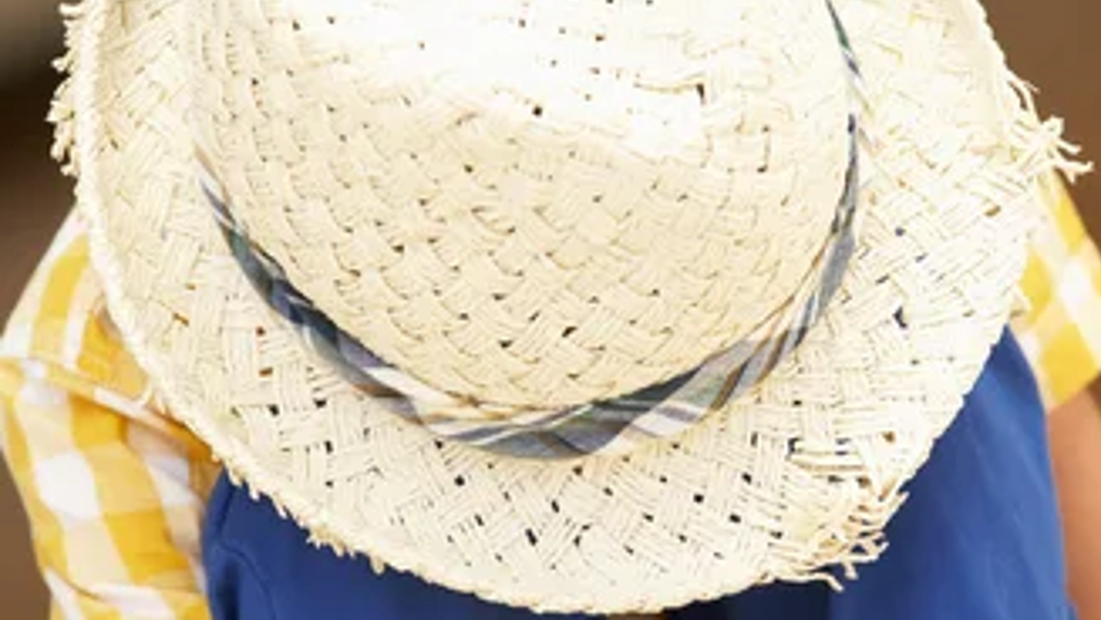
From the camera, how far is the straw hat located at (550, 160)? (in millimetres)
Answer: 1351 mm
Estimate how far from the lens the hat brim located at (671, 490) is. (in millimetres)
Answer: 1436 mm
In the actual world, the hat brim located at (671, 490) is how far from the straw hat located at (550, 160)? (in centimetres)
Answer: 12.5 cm
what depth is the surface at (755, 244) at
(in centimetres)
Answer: 138.5 cm
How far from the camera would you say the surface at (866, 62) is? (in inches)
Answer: 58.7 in
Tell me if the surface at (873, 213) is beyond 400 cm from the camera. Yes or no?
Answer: no
